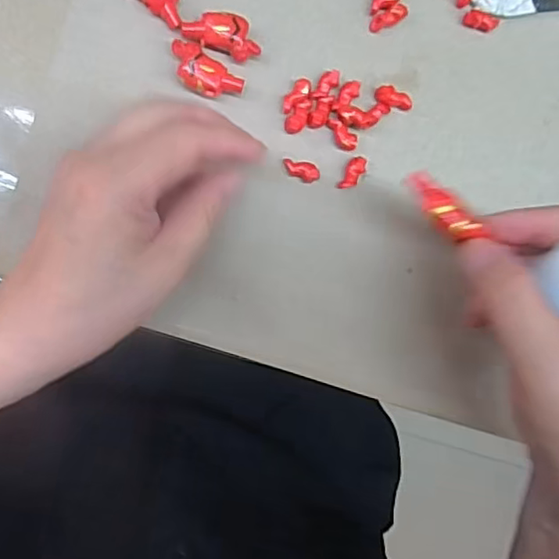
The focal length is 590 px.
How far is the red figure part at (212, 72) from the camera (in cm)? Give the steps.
Endpoints: (172, 42), (241, 94)
Real size ≈ 4.1 cm
Apparent size = √((241 − 172)² + (94 − 42)²) = 86 px
Depth = focal length × real size / apparent size = 590 × 4.1 / 86 = 28.1 cm
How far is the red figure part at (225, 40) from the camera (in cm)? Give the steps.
Endpoints: (183, 21), (259, 55)
Real size ≈ 4.0 cm
Apparent size = √((259 − 183)² + (55 − 21)²) = 83 px
Depth = focal length × real size / apparent size = 590 × 4.0 / 83 = 28.4 cm
